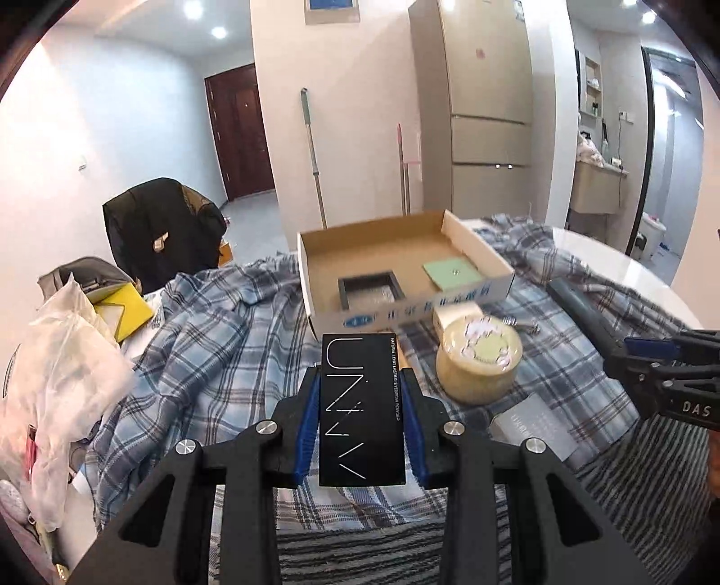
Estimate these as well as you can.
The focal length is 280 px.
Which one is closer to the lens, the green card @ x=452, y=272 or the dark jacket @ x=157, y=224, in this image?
The green card, by the look of it.
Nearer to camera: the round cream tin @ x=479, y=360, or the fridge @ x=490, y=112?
Going with the round cream tin.
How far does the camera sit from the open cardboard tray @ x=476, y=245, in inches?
14 in.
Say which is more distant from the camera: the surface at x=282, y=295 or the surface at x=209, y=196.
The surface at x=209, y=196 sits farther back.
